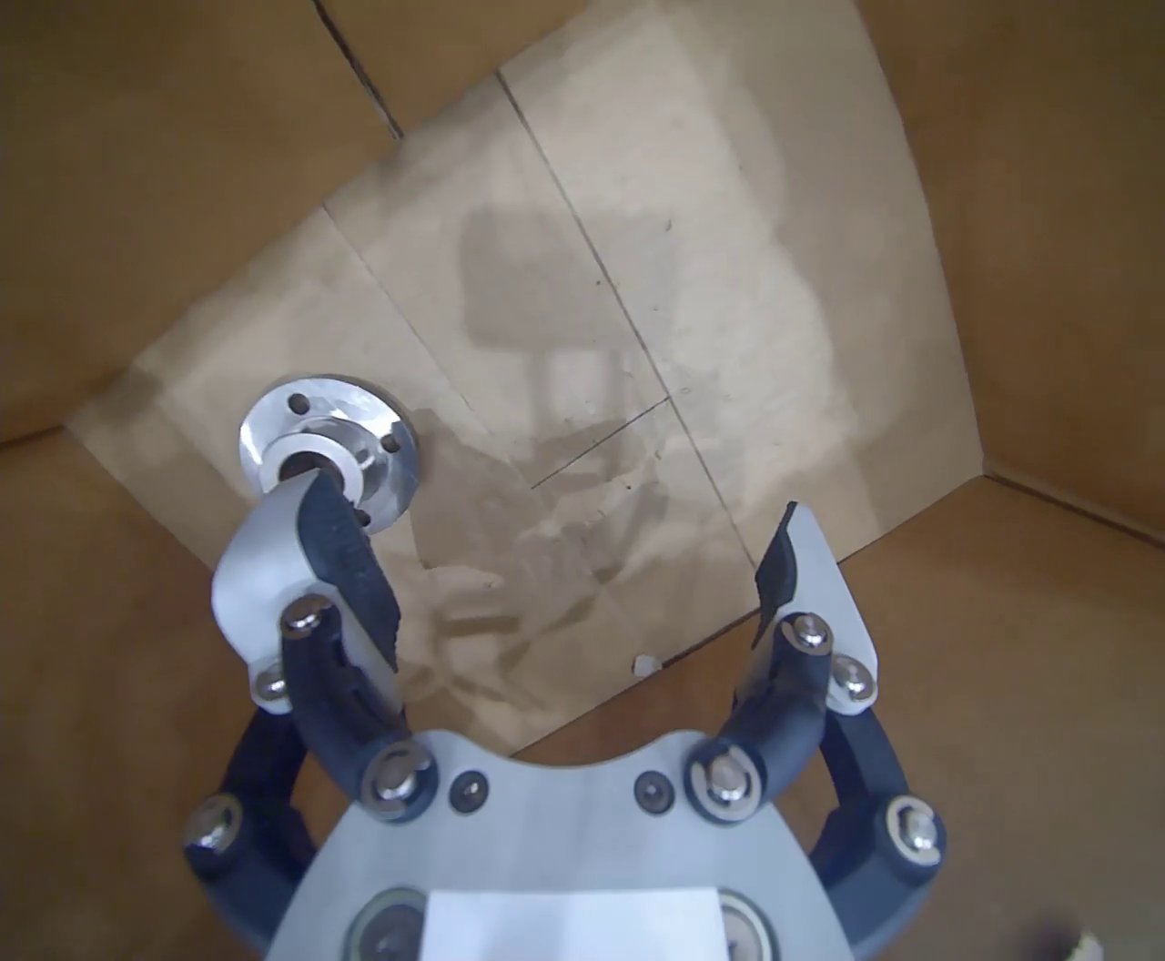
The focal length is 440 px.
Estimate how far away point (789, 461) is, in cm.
17.6
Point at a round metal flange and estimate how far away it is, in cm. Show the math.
Position in the image: (328, 438)
Edge pixels: (245, 417), (418, 474)
Size in the image = √((418 - 245)² + (474 - 417)²) = 182 px
Actual size ≈ 5.6 cm
Distance = focal length × actual size / size in the image = 440 × 5.6 / 182 = 13.5 cm
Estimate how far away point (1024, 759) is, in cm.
11.6
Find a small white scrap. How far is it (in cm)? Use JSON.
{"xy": [645, 665], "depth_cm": 20.1}
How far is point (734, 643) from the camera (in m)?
0.195
